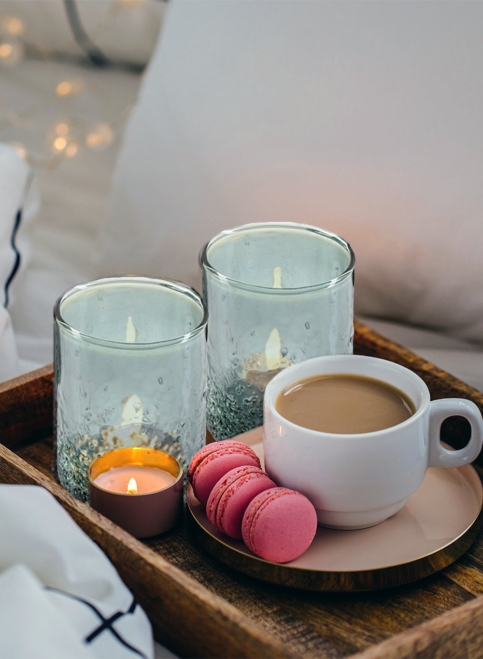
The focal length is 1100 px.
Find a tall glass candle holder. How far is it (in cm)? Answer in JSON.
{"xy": [127, 374], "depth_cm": 56.4}
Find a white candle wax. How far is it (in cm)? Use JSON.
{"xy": [139, 475], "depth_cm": 57.4}
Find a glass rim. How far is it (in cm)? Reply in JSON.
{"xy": [132, 280], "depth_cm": 62.1}
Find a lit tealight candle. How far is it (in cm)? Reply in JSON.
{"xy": [137, 490], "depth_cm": 56.7}
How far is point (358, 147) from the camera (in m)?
0.717
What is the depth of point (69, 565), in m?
0.497
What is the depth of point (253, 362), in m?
0.640
